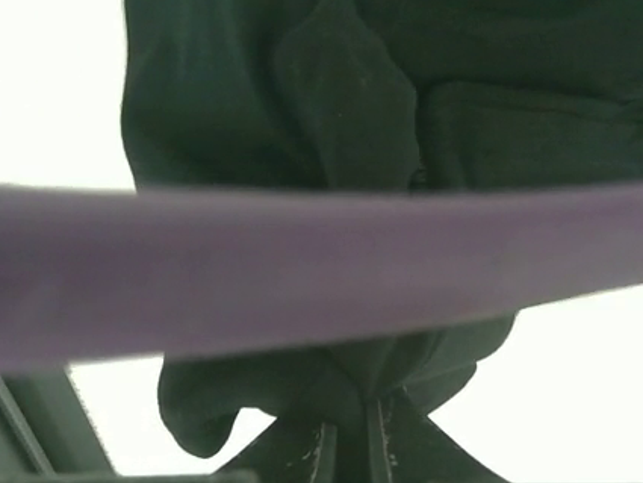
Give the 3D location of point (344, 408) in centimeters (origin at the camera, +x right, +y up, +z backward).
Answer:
(0.4, -2.9, -10.1)

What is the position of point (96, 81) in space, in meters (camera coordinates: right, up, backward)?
(-0.085, 0.060, -0.236)

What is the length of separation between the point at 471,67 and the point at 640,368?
10.02 inches

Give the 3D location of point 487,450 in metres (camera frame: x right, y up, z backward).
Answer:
(0.111, -0.140, -0.378)

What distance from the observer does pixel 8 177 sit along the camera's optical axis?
24.3cm

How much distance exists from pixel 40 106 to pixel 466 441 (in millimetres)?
301

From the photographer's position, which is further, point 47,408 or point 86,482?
point 47,408

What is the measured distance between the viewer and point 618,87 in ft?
0.86

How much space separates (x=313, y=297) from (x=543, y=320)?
252mm

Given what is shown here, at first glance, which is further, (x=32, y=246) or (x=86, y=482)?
(x=32, y=246)

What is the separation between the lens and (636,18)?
0.25 meters

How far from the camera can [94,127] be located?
0.795ft

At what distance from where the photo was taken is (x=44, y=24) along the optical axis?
0.23m

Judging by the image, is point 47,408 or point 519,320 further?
point 519,320

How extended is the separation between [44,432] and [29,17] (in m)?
0.19

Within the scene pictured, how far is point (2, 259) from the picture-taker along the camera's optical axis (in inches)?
4.33

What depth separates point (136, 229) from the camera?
4.66 inches

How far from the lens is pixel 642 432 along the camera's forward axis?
40.9cm

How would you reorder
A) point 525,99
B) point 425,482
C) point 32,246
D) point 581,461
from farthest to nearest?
point 581,461 → point 525,99 → point 32,246 → point 425,482

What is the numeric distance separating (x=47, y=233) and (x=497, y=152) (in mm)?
198

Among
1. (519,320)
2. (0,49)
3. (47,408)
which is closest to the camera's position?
(0,49)

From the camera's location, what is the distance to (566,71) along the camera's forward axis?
0.26 metres

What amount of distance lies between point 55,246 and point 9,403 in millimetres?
215
